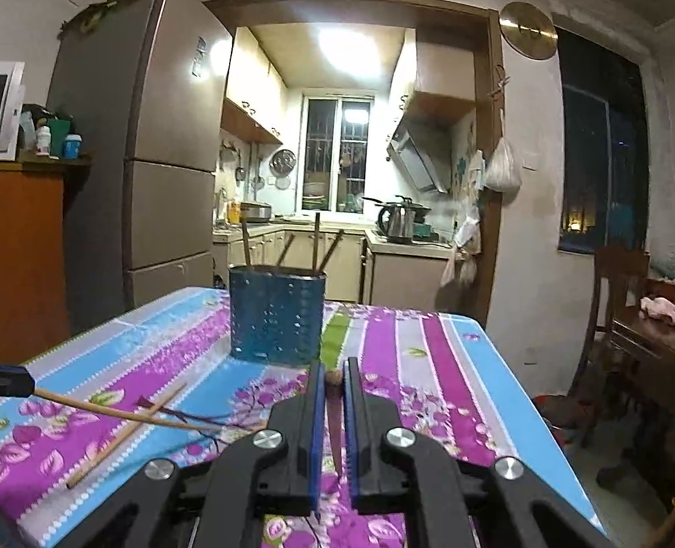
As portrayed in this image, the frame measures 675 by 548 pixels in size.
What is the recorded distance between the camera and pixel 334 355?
1.893 ft

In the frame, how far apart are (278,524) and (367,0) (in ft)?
6.575

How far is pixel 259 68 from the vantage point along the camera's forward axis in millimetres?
2488

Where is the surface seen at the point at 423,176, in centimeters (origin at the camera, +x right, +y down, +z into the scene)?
(68.8, -78.3, 265.8)

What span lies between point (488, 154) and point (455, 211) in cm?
71.2

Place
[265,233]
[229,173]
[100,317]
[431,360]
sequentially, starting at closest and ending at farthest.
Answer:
[431,360], [100,317], [265,233], [229,173]

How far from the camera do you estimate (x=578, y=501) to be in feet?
0.750

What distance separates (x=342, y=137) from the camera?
3.754 metres

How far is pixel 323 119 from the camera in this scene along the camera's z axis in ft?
12.155

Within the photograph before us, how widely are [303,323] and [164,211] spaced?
881 mm

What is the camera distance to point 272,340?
0.520 m

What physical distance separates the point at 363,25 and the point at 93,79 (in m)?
1.945

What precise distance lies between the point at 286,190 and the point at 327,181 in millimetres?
477

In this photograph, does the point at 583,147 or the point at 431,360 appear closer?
the point at 431,360

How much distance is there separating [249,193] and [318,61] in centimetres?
160.5

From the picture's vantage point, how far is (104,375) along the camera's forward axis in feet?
1.373

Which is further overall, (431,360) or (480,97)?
(480,97)

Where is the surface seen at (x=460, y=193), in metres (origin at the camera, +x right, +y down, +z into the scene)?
(0.800, -0.525, 2.131)

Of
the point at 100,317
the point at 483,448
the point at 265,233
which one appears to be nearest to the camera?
the point at 483,448

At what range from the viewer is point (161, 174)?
1067 millimetres

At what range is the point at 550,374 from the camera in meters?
1.659

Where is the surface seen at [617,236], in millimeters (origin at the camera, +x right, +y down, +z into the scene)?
(1716, -249, 1620)

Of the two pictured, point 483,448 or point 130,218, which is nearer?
point 483,448
